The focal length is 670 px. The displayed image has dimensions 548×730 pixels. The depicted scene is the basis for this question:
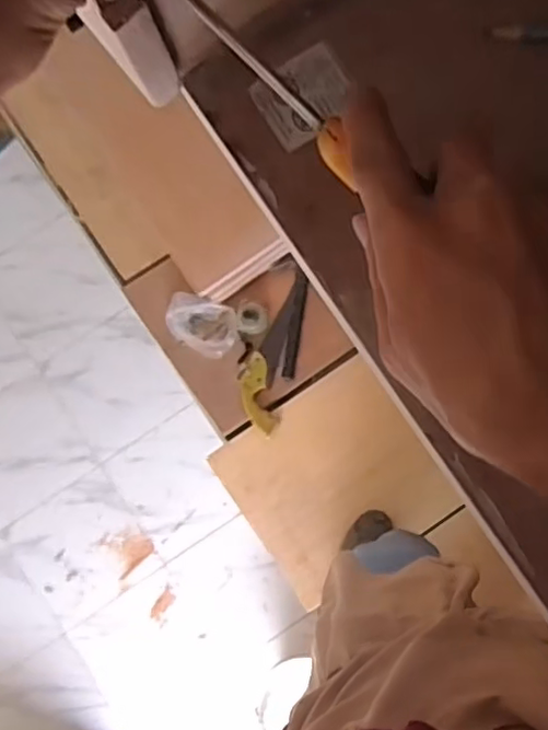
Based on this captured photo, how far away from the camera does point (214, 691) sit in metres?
1.807

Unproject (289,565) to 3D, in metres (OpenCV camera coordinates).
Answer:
(0.029, 0.401, 1.268)

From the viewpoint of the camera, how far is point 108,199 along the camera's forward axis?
148.8 cm

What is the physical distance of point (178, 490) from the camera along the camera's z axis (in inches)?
77.79

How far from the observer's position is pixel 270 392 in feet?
4.426

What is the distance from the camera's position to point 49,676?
1867mm

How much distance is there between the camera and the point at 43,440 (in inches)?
83.64

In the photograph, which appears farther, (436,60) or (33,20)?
(436,60)

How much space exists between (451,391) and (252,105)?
0.199m

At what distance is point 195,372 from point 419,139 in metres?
1.065

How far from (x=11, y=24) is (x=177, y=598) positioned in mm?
1786

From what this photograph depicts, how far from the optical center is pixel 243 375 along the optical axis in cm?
135.7

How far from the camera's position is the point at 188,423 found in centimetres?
202.5

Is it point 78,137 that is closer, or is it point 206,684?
point 78,137

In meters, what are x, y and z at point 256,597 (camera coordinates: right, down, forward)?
(-0.051, 0.666, 1.819)

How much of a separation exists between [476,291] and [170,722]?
76.10 inches

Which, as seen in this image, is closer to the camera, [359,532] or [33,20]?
[33,20]

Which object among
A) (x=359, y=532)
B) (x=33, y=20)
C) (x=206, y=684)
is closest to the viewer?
(x=33, y=20)

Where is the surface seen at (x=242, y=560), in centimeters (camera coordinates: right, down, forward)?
(-8.9, 57.5, 187.4)

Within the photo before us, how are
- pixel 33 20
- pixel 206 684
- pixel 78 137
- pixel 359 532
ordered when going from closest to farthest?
pixel 33 20, pixel 359 532, pixel 78 137, pixel 206 684

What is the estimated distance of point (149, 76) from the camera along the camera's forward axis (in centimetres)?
36.3

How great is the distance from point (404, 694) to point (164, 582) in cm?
167.3

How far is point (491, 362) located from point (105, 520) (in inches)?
79.46
